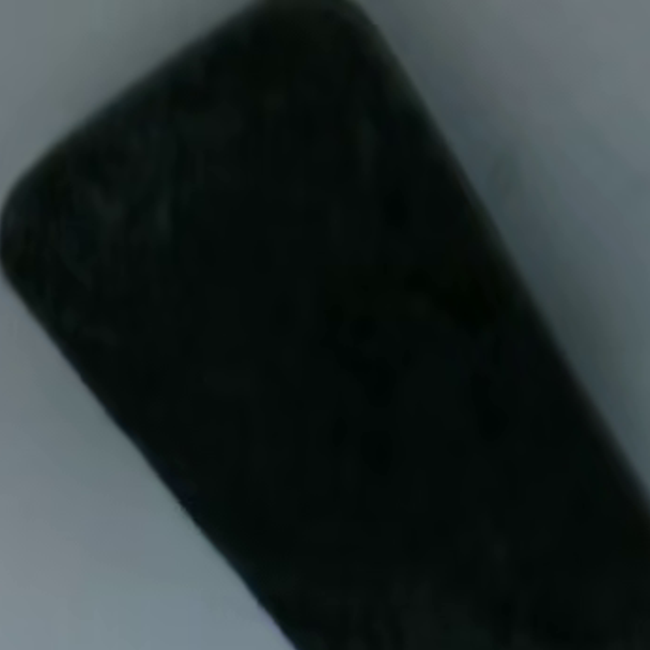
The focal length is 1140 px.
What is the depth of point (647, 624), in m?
0.153
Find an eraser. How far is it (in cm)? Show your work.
Location: (369, 410)
Endpoints: (214, 545), (547, 327)
Size in pixels = √((547 - 214)² + (545 - 327)²) = 398 px
Actual size ≈ 5.0 cm
Depth = focal length × actual size / size in pixels = 1140 × 5.0 / 398 = 14.3 cm
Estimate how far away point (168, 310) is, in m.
0.131
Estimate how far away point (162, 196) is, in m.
0.126
